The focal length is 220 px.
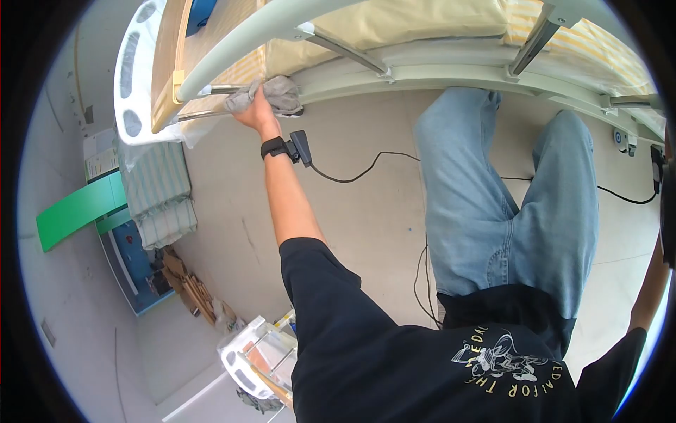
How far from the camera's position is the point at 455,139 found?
0.330 metres

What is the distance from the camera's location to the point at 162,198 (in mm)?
1949

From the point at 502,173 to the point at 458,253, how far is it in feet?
1.525

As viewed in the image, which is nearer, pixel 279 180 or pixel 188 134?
pixel 279 180

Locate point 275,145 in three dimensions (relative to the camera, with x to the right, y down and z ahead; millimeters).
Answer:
(-123, -118, 340)

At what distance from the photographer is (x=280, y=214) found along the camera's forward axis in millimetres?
302

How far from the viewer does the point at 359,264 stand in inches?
47.16

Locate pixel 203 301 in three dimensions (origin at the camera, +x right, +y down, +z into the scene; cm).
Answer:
(-332.3, 198.6, 387.6)

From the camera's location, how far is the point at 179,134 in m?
0.757

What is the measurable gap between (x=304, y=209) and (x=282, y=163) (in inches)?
3.57

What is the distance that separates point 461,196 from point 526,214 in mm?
133

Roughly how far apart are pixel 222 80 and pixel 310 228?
54.0 centimetres

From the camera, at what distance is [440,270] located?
15.58 inches

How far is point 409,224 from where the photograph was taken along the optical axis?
943mm

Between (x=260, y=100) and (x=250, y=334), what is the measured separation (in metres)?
1.517

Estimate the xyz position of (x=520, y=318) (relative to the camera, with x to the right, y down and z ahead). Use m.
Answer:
(0.312, 0.187, 0.263)

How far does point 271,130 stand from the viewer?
1.161ft

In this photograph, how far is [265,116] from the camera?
0.353 meters

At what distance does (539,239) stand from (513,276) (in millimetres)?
90
